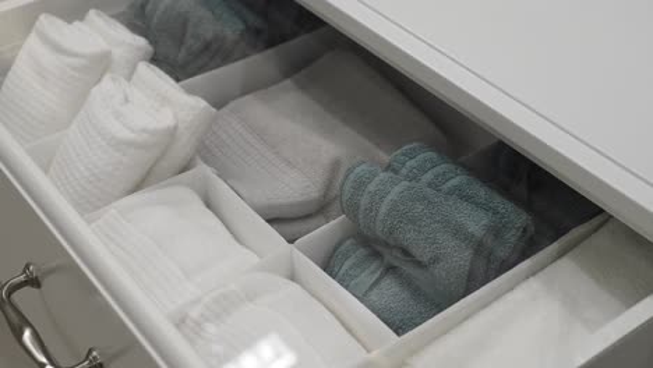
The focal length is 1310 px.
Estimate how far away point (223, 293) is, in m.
1.27
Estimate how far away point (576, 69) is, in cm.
123.6
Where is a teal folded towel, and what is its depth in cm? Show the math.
Location: (429, 229)
Edges: (343, 180), (500, 272)
Size in pixels = √((500 - 343)² + (272 - 180)²) = 182 px
Physical size ≈ 18.0 cm
Depth = focal length × physical size / size in pixels = 1310 × 18.0 / 182 = 129.6 cm
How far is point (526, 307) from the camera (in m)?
1.24
